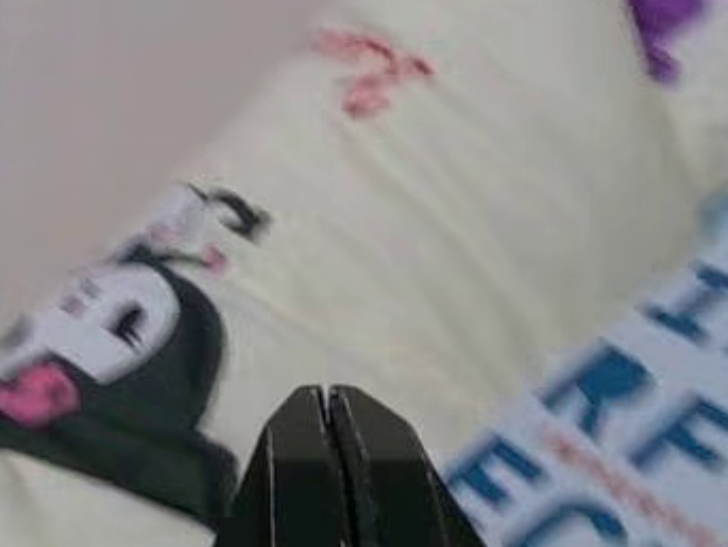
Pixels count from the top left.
- What's the camera depth reading for the point at (539, 194)? Reply in plain English.
- The depth of the point at (539, 194) is 397 mm.
- I'd like the distance from the camera to the point at (343, 445). Reply in plain English.
- From where the picture was taken, the point at (343, 445) is about 92 mm away.
- I'd like the distance from the camera to the point at (663, 356). Reply in plain English.
- Relative to the camera, the point at (663, 356) sits at a depth of 325 mm.
